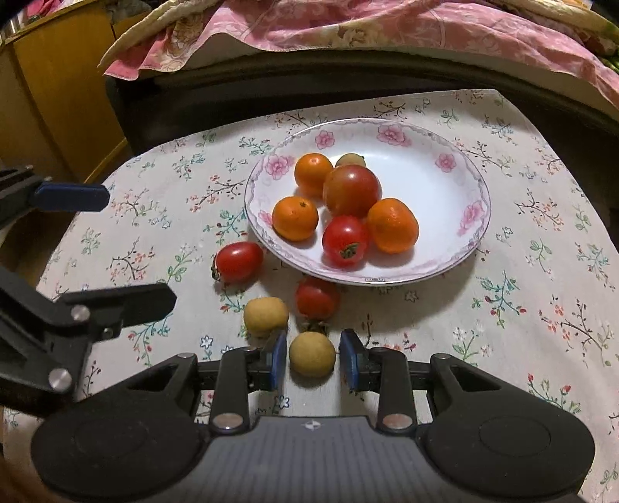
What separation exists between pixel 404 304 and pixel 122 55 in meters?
0.507

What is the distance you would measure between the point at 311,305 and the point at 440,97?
307mm

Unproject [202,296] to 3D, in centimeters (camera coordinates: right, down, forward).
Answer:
(-8.1, 2.1, 20.1)

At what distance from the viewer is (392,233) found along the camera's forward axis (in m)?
0.173

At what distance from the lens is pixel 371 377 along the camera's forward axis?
9.6cm

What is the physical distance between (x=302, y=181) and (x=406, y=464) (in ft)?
0.677

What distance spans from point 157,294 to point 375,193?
14.8cm

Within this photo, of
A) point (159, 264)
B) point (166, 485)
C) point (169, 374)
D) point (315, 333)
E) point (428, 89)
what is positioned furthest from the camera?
point (428, 89)

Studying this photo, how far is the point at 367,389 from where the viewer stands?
0.097m

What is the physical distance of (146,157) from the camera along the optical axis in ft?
1.072

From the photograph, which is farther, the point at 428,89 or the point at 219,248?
the point at 428,89

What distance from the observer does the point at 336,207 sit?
19.4 cm

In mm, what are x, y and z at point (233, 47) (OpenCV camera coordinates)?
(-102, -288, 283)

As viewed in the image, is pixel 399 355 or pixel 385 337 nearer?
pixel 399 355

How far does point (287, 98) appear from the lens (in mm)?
331

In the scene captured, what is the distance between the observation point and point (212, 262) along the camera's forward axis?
8.58 inches

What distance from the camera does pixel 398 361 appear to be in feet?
0.290

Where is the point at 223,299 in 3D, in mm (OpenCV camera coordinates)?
(-63, 22, 198)

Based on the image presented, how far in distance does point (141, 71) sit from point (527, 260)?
501 millimetres

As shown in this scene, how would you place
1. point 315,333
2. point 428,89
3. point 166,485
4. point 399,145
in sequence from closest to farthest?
point 166,485, point 315,333, point 399,145, point 428,89

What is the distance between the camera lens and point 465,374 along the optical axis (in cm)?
7.5

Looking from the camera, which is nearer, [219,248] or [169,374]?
[169,374]

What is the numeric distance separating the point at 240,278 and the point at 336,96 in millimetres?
272
